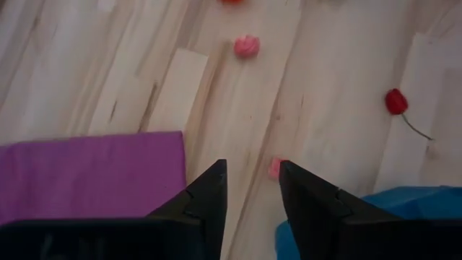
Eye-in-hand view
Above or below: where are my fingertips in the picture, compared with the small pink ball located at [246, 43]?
below
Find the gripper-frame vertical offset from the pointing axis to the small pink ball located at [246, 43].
up by 5.9cm
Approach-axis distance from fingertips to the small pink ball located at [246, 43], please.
19.5cm
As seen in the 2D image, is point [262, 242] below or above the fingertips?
below
